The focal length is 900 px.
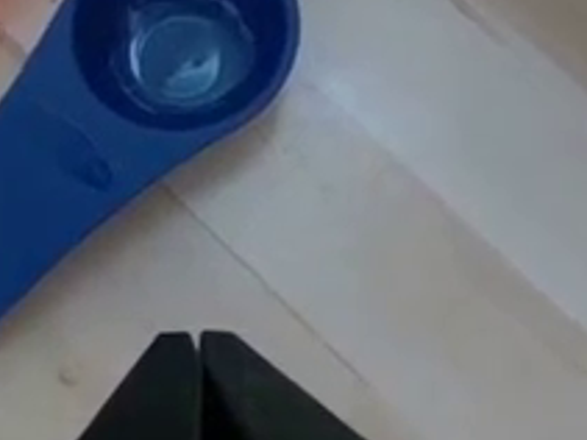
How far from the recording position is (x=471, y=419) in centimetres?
21.5

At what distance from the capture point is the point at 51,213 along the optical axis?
197mm

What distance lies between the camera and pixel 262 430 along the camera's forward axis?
0.258 ft

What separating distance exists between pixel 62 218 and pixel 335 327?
68 mm

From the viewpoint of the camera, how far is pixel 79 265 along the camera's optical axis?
0.698 ft

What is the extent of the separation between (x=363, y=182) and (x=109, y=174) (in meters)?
0.062

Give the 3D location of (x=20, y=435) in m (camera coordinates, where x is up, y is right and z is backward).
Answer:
(-0.051, -0.064, -0.204)

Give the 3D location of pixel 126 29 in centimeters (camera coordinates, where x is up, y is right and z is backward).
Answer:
(4.7, -4.1, -21.9)

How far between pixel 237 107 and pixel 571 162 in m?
0.080

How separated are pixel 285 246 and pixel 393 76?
0.049 metres

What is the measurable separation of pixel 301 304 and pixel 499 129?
6.3cm

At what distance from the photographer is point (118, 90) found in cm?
21.3

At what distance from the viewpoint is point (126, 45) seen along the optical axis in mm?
220

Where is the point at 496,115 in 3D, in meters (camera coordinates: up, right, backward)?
(0.025, 0.046, -0.229)

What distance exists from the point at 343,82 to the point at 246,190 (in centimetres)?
3.6

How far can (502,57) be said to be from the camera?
232 mm

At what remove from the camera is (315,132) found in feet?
0.737

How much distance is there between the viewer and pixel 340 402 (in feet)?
0.698
